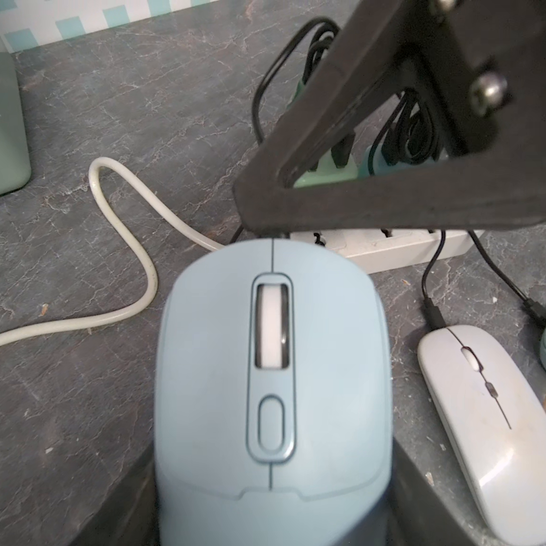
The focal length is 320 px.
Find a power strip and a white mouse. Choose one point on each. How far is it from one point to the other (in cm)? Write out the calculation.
Power strip: at (379, 250), depth ≈ 21.6 cm
White mouse: at (503, 437), depth ≈ 17.1 cm
Gap in the image plane ≈ 11.0 cm
Depth gap = 21.6 - 17.1 = 4.5 cm
Distance = sqrt(gap in the image plane^2 + depth gap^2) = sqrt(11.0^2 + 4.5^2) = 11.9 cm
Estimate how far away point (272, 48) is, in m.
0.383
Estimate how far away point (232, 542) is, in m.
0.063
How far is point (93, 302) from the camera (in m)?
0.229
